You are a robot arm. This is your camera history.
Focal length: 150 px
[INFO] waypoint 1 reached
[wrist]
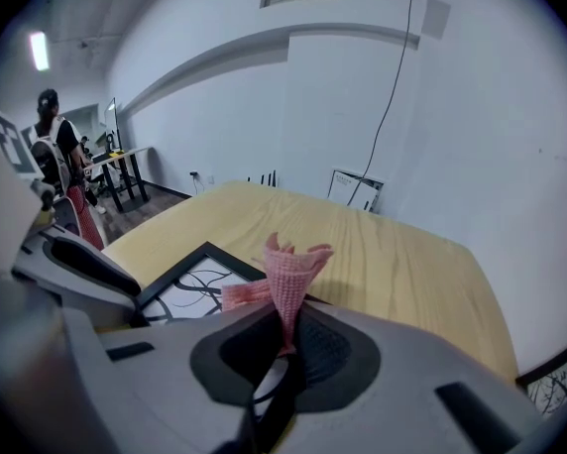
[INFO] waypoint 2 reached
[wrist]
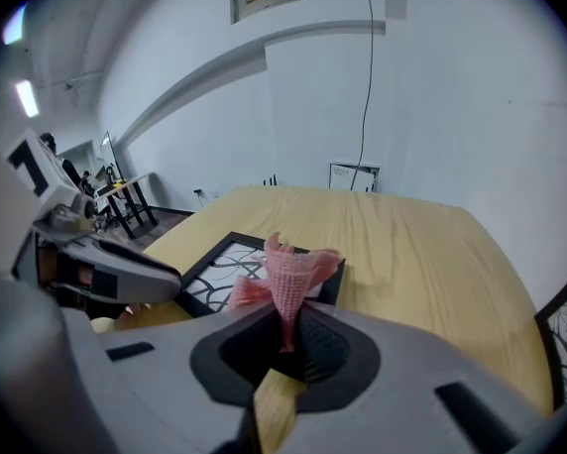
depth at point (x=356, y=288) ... 125 mm
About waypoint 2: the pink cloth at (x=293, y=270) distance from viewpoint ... 84 mm
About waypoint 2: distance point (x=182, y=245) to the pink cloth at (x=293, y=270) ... 207 mm
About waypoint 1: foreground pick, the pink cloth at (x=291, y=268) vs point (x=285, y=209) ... the pink cloth at (x=291, y=268)
